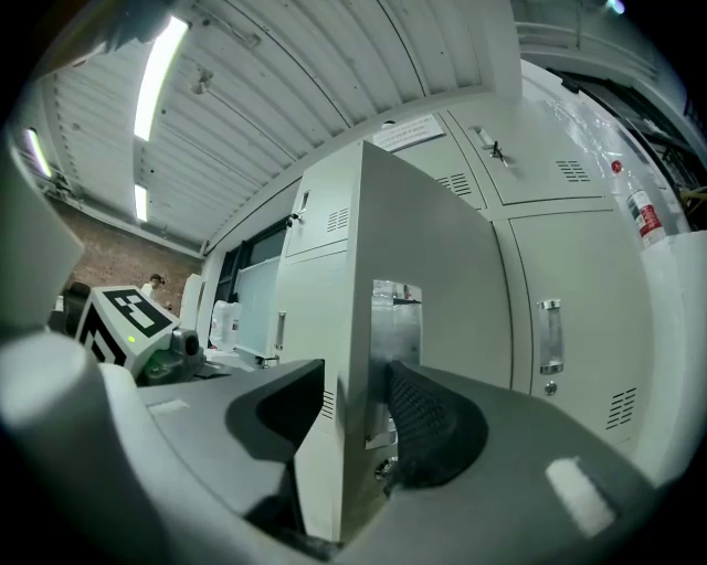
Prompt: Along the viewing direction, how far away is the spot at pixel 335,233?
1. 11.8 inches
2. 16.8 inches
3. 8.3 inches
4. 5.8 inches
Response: 2.

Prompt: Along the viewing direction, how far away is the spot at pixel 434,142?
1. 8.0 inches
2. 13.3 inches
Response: 2.

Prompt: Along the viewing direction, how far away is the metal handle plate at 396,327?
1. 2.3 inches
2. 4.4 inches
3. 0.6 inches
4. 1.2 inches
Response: 2.

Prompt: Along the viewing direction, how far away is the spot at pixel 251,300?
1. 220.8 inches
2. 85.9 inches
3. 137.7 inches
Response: 2.

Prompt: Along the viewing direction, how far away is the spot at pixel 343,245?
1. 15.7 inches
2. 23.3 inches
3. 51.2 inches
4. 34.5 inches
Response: 1.

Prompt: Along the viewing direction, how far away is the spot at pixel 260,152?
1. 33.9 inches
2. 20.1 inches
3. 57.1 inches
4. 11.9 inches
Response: 3.

